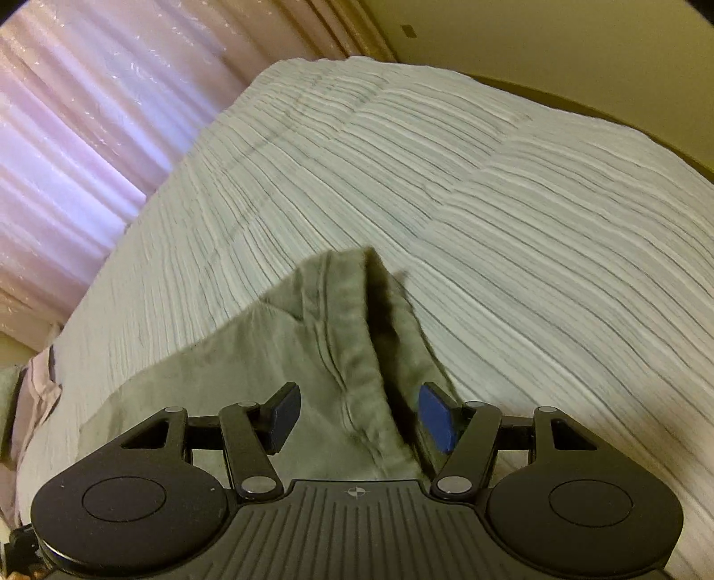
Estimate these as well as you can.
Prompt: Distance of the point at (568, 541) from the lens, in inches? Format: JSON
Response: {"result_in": 1.5}

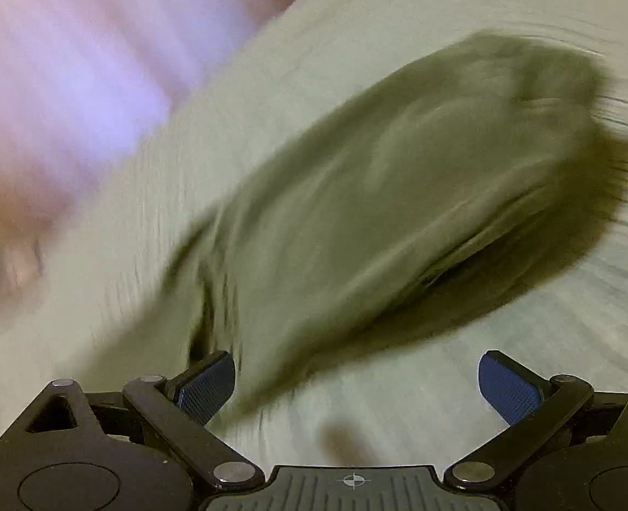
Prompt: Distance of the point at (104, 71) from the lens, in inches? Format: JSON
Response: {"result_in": 49.3}

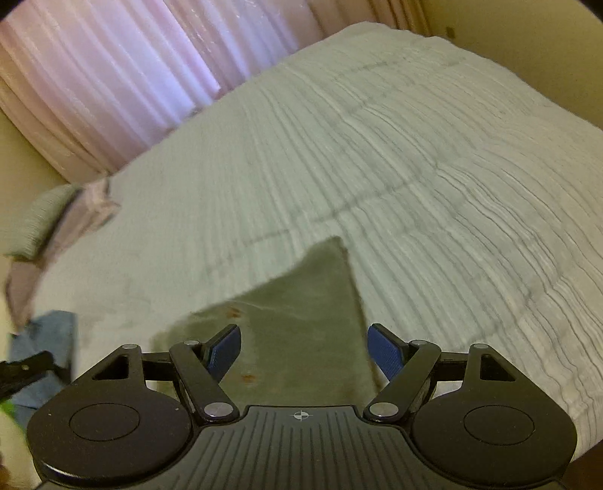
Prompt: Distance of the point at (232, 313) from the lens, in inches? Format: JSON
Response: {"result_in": 13.2}

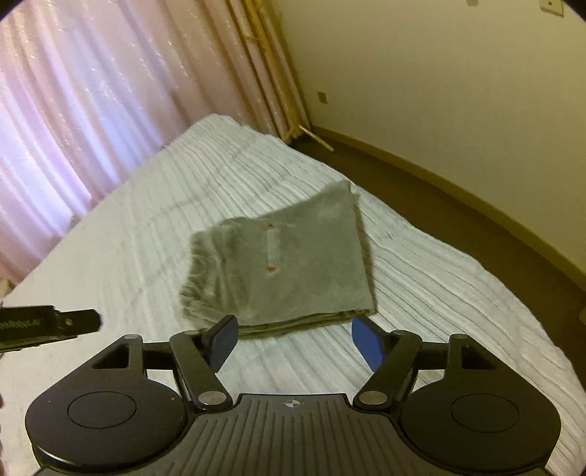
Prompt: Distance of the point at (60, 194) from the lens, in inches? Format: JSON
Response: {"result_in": 45.7}

